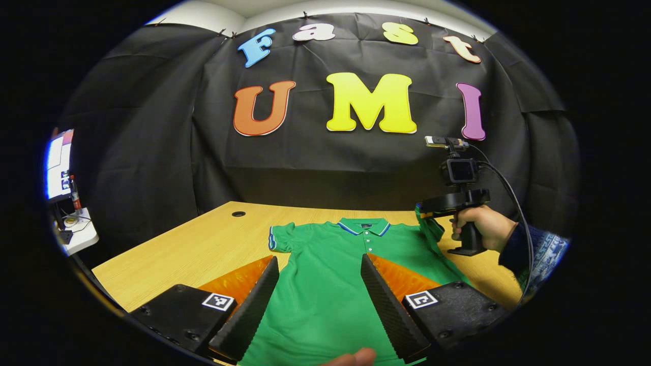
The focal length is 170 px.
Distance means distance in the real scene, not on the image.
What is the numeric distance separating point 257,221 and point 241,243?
0.478ft

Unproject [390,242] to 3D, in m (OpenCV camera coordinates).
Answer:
(0.173, 0.170, 0.378)

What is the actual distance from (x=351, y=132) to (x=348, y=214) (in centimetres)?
34.7

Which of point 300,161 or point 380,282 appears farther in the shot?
point 300,161

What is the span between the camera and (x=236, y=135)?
24.41 inches

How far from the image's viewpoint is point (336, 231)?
1.473 feet

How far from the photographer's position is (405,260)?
0.987ft

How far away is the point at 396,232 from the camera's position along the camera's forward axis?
1.387 ft

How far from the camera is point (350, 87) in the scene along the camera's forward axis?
52.2 cm

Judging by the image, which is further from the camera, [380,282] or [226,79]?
[226,79]

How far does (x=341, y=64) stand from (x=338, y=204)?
67.6 centimetres

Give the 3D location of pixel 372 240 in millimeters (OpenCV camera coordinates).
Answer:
(126, 165, 398)

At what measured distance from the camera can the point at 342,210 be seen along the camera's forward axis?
0.631 metres

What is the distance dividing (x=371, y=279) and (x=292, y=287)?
0.207 meters

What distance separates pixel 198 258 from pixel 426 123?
2.839ft

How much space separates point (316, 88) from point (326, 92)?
2.07 inches

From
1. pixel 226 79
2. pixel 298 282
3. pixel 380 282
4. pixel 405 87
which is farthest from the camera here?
pixel 226 79

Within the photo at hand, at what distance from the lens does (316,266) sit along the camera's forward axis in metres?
0.302

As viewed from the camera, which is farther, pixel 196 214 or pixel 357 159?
pixel 196 214

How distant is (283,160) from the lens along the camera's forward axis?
2.047 feet

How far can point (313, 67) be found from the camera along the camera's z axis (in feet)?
1.754

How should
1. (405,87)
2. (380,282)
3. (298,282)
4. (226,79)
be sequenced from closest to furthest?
1. (380,282)
2. (298,282)
3. (405,87)
4. (226,79)

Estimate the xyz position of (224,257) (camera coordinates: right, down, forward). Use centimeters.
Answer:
(-24.2, 19.7, 30.3)
